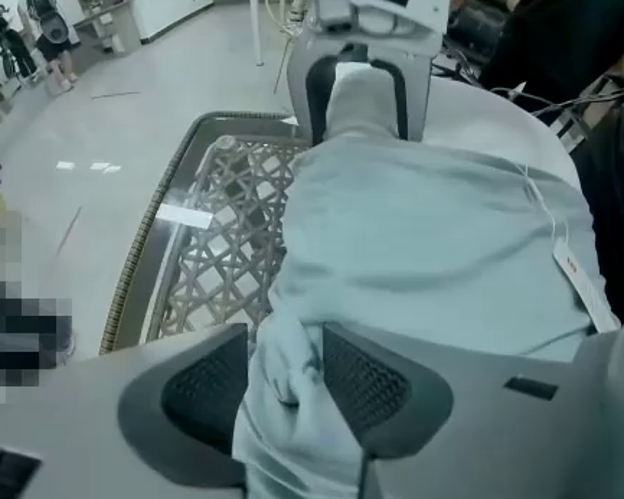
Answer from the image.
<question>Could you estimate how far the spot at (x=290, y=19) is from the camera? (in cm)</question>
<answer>The depth is 188.5 cm.</answer>
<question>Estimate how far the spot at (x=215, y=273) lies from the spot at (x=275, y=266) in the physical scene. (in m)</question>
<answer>About 0.070 m.</answer>
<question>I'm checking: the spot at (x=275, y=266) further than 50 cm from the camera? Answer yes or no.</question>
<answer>no</answer>
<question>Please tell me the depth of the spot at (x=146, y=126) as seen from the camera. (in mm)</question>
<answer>The depth is 1137 mm.</answer>
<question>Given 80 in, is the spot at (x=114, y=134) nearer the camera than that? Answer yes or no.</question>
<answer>yes</answer>
